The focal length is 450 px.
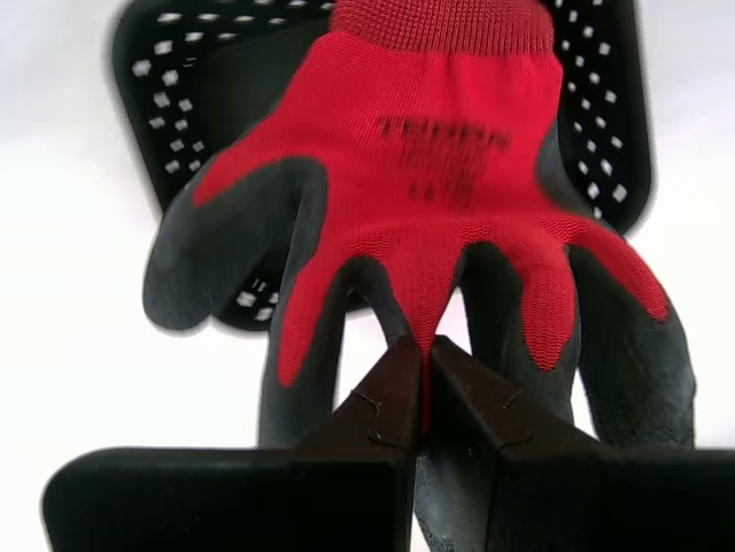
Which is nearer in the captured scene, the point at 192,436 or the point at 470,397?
the point at 470,397

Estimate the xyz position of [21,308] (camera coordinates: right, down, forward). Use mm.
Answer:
(-206, 18, 255)

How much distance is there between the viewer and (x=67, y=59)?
21.3cm

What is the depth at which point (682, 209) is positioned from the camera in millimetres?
235

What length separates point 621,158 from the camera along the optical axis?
189mm

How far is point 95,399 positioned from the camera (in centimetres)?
27.4

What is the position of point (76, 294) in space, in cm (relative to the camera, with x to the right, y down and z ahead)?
(-17.3, 1.0, 25.3)

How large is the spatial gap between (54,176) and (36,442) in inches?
6.84

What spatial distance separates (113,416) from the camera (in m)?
0.277

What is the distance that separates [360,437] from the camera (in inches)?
2.31

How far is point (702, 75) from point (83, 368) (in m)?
0.369

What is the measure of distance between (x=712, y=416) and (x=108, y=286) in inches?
14.48

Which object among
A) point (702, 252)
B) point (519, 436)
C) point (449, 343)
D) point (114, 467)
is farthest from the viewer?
point (702, 252)

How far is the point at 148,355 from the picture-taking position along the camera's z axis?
26.4cm

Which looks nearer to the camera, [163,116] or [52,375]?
[163,116]

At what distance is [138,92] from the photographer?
0.189 metres

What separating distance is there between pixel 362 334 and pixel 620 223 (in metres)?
0.142

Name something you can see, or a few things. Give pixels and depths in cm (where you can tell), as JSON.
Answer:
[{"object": "black basket", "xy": [195, 68], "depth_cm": 22.6}, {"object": "red glove", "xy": [448, 173]}]
